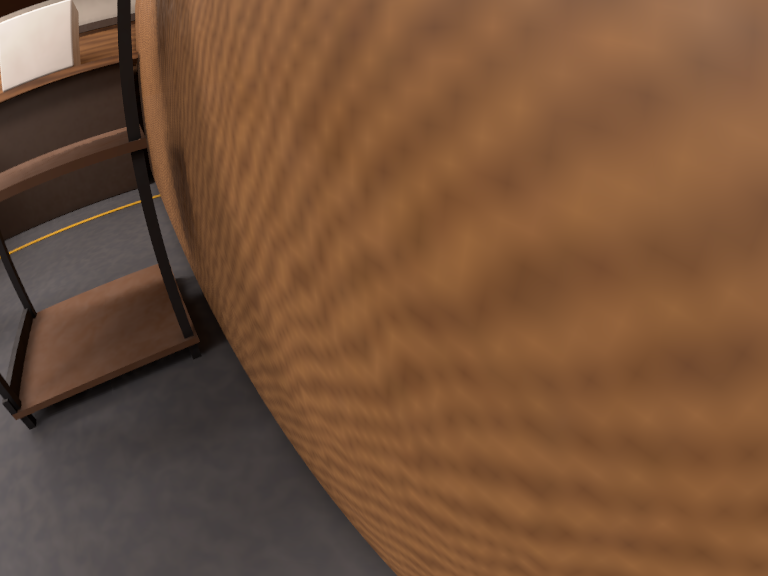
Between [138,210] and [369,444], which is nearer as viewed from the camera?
[369,444]

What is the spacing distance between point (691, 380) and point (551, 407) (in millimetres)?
52

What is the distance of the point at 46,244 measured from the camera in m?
1.266

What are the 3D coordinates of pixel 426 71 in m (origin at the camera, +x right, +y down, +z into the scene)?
(0.014, -0.073, 0.104)

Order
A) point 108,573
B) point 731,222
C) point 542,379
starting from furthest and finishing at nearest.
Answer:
point 108,573 → point 542,379 → point 731,222

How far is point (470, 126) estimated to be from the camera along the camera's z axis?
0.100 m

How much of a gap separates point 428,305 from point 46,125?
8.241 ft

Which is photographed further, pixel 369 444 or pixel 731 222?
pixel 369 444

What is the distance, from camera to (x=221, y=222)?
1.416 feet

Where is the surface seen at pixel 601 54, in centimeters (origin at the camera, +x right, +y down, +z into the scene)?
(5.2, -5.6, 6.0)

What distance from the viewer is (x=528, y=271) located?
10.3 cm

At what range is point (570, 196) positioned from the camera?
8.3 cm

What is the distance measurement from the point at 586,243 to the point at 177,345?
0.827 m

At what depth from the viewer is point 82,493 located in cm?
42.7

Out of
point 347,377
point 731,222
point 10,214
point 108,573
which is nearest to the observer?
point 731,222

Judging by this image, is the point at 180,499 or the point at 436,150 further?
the point at 180,499

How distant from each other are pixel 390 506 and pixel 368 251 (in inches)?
9.98

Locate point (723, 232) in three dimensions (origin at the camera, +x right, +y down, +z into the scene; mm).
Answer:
(76, -12, 53)

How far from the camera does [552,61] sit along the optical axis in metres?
0.071

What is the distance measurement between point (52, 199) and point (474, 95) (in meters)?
2.580

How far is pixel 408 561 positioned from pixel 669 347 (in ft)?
1.318

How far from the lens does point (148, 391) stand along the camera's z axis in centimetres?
66.5

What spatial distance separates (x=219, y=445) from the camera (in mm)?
585
